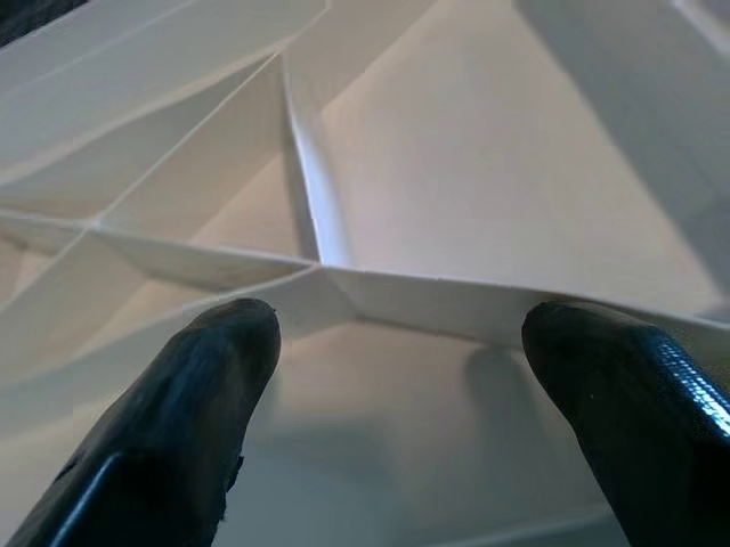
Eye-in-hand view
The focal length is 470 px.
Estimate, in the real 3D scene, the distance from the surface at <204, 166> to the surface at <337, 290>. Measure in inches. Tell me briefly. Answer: Estimated: 3.1 inches.
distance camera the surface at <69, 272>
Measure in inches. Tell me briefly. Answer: Depth: 6.0 inches.
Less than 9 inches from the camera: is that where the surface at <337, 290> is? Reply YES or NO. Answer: YES
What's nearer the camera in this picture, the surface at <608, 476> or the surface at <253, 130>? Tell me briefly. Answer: The surface at <608, 476> is nearer the lens.
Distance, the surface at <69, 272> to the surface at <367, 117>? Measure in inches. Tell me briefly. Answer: About 4.6 inches, straight-line.
